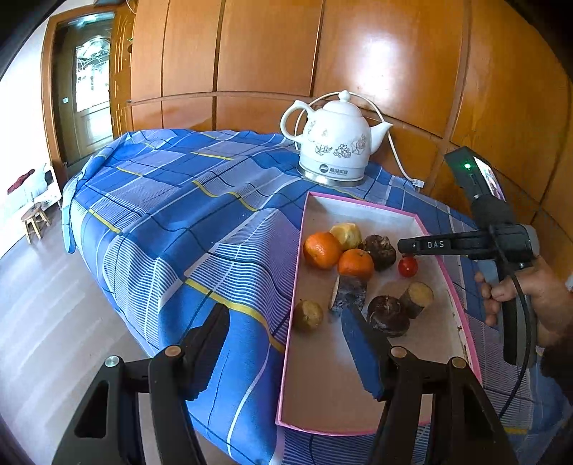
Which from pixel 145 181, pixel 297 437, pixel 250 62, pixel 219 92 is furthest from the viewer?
pixel 219 92

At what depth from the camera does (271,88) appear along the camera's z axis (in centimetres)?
54.9

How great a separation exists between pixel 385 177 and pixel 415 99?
9.42 inches

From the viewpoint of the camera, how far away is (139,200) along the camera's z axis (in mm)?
332

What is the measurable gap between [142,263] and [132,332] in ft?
0.35

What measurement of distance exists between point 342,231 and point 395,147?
1.355 feet

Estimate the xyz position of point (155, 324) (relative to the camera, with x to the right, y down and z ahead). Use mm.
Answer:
(-132, 77, 189)

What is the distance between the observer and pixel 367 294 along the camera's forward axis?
22.3cm

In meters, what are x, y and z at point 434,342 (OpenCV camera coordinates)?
(0.160, 0.099, 0.178)

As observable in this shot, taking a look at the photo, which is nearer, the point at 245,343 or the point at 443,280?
the point at 245,343

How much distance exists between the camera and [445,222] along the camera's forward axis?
1.294ft

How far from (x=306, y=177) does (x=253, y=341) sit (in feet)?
1.21

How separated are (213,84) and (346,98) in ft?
1.81

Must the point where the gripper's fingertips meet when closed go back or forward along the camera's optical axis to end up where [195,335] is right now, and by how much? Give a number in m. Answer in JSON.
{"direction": "back", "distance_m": 0.047}

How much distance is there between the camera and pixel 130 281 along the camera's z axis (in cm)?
21.1

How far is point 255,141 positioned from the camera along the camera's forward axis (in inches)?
24.53

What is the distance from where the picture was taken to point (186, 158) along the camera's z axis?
494mm

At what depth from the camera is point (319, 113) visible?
0.38m

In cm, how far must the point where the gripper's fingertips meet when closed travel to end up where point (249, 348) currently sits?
5.4

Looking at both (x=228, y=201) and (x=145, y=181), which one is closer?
(x=228, y=201)

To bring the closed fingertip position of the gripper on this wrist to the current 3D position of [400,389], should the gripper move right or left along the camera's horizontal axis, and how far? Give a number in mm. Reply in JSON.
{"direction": "right", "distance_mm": 38}

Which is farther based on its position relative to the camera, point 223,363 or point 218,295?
point 218,295

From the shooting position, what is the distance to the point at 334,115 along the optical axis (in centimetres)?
36.0

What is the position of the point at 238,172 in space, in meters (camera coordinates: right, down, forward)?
(-0.090, -0.150, 0.409)

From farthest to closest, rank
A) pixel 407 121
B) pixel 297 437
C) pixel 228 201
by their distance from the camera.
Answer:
pixel 407 121 → pixel 228 201 → pixel 297 437

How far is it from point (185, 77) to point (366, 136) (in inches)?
31.23

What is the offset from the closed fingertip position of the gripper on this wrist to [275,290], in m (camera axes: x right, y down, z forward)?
(-0.009, 0.005, 0.078)
